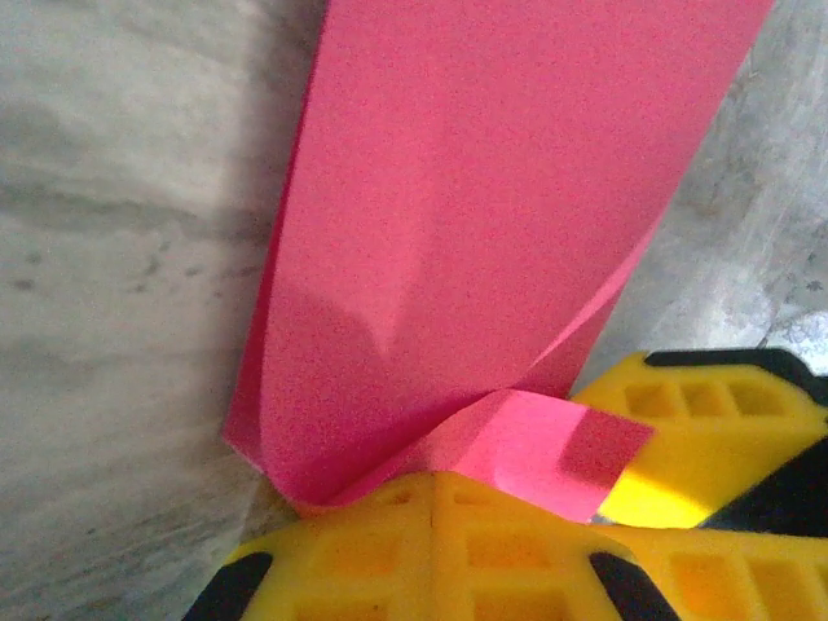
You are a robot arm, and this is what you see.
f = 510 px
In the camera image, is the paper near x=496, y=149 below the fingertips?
no

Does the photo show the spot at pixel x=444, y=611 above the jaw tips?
no

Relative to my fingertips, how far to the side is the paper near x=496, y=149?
8 millimeters right

